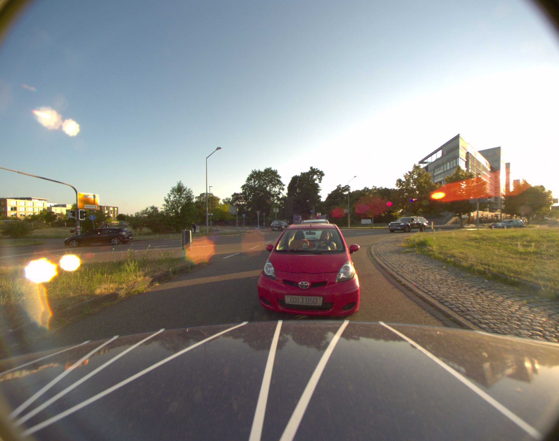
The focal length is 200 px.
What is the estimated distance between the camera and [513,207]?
50.7 metres

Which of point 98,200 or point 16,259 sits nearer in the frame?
point 16,259

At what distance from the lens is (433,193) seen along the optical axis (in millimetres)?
36721

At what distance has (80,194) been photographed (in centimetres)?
1796

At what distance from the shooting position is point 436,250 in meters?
8.25

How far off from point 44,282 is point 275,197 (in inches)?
2847

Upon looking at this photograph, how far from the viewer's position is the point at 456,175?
130 feet

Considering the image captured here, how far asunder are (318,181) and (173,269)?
157ft

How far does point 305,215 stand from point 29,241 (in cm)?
4476

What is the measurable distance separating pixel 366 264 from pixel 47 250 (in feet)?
68.7

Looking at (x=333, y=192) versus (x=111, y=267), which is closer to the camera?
(x=111, y=267)

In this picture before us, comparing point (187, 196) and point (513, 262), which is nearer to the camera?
point (513, 262)

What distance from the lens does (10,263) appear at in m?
9.19

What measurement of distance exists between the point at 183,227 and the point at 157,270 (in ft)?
85.3

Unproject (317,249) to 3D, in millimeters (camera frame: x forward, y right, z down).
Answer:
(4554, 855, 632)

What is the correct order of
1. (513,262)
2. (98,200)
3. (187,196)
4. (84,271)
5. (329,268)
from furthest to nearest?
(187,196) → (98,200) → (84,271) → (513,262) → (329,268)

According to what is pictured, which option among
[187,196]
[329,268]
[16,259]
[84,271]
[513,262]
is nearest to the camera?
[329,268]

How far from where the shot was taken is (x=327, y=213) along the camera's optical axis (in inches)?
2290

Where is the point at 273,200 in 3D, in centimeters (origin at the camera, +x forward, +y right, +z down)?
(6984, -256, -793)

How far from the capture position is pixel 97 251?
1266cm

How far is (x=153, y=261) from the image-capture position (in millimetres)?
6781

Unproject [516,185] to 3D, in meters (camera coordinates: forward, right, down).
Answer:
(51.99, 62.44, -9.94)

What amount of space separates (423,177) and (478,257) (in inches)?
1607
